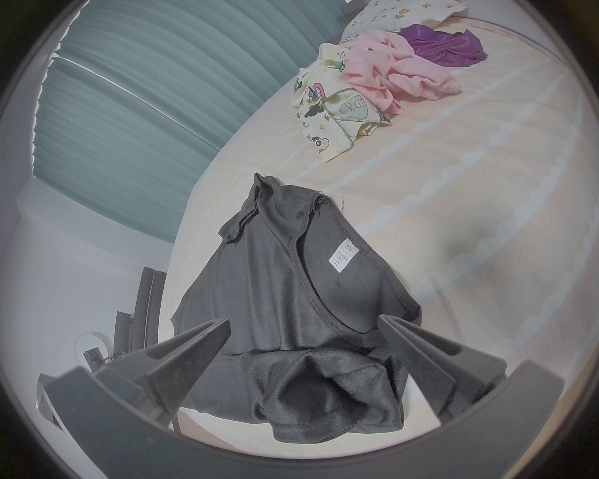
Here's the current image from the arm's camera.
- Out of point (170, 161) and point (205, 266), which is closer in?
- Point (205, 266)
- Out of point (151, 239) and point (260, 242), which is closer in?
- Point (260, 242)
- Out of point (419, 252) and point (325, 272), which is closer in?
- Point (419, 252)
- Where along the depth axis is point (215, 258), counting from the camera (meters)?
- Approximately 0.346 metres
- Distance from point (325, 272) to point (419, 252) (meters)?
- Approximately 0.094 metres
- What's the length of the vector from point (205, 266) to point (260, 242) (meters)?
- Approximately 0.217 metres
- How far apart are point (215, 258) and point (151, 239) in real space, point to point (meters)?
- Approximately 2.329 metres
